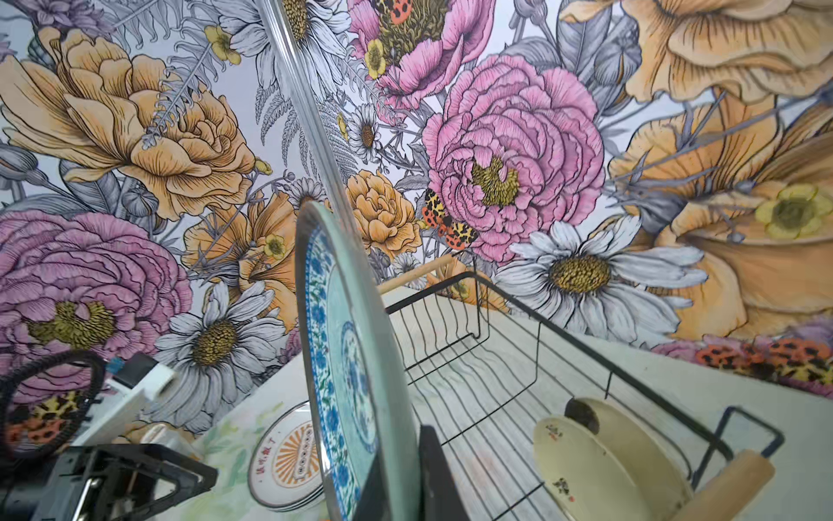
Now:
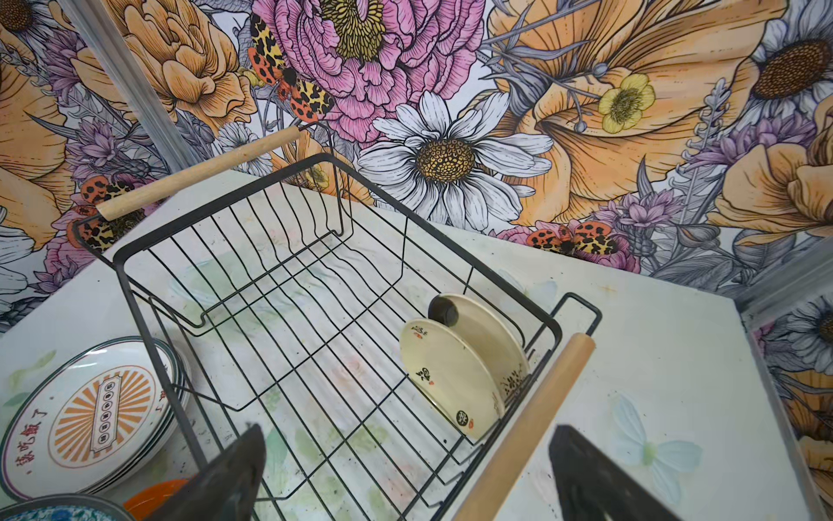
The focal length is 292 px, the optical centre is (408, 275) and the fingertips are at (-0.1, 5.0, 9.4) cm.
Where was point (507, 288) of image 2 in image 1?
[656, 398]
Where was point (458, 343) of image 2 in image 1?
[596, 446]
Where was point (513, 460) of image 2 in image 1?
out of view
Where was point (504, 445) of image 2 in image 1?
out of view
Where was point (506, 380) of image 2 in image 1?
[669, 511]
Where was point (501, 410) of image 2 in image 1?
out of view
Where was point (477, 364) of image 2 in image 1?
[620, 472]
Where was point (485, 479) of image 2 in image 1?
out of view
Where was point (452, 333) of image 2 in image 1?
[589, 434]
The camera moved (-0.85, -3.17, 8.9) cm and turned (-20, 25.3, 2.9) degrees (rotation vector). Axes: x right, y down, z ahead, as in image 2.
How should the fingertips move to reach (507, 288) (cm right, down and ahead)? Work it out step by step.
Same point in image 1: (656, 398)
Lens distortion: small
With the camera's turn undone = (656, 398) rotated by (20, -25.3, -2.9) degrees = (480, 269)
Parallax in x = 480 - 507 = -27 px
Pixels from centre = 480 - 408 = 72 px
Depth = (focal length · move right - pixels from centre · move ahead) / parallax = (292 · (-0.85) - 72 · 8.9) / (-27) = (-248.2 - 640.8) / (-27) = -889 / (-27) = 32.9 cm
Right of the camera ≈ 11.2 cm
Down from the camera ≈ 1.3 cm
From the fingertips = (right, down, depth) - fingertips = (11.2, 1.3, 32.9) - (-0.1, 5.0, 9.4) = (11.3, -3.7, 23.5) cm
Is that point where the fingertips would close? no
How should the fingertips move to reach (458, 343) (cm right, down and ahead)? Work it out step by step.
Same point in image 1: (596, 446)
Lens distortion: small, but non-square pixels can throw off triangulation
Estimated depth ≈ 30.9 cm
Right of the camera ≈ 5.3 cm
Down from the camera ≈ 6.7 cm
From the fingertips = (right, down, depth) - fingertips = (5.3, 6.7, 30.9) - (-0.1, 5.0, 9.4) = (5.4, 1.7, 21.5) cm
Is that point where the fingertips would close? no
